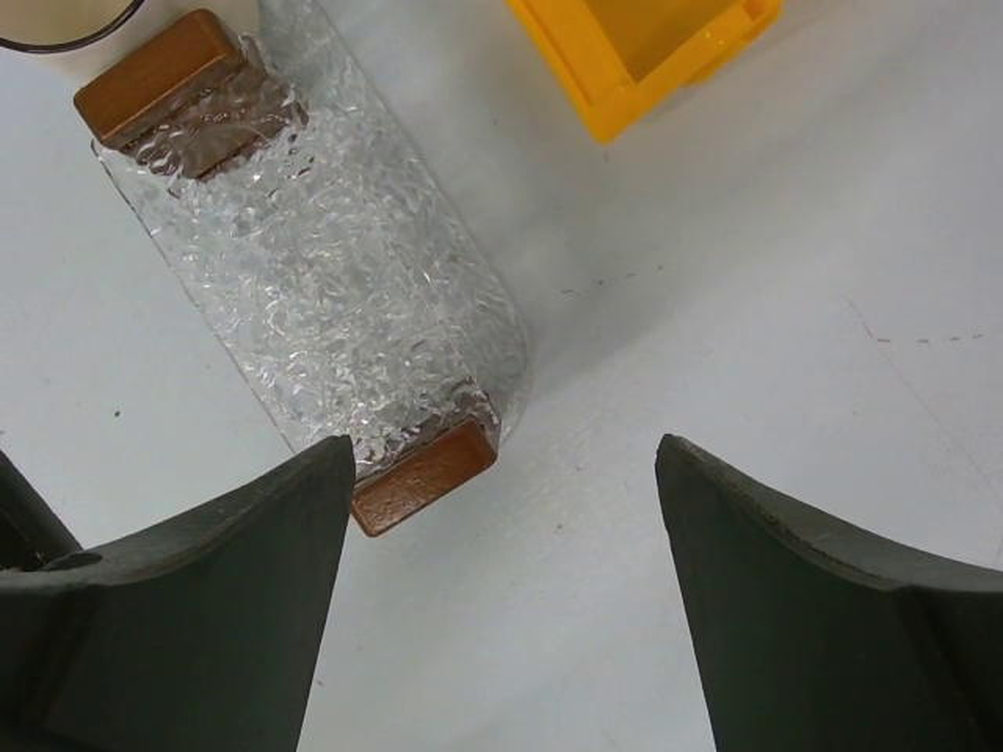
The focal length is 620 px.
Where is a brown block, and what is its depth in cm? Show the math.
Location: (461, 453)
Opposite edges: (356, 519), (486, 438)
Size in pixels = √((486 - 356)² + (519 - 438)²) = 153 px
True size ≈ 5.9 cm
Depth = focal length · true size / size in pixels = 620 · 5.9 / 153 = 23.9 cm
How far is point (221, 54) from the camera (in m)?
0.211
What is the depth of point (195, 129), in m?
0.231
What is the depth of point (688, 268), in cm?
29.7
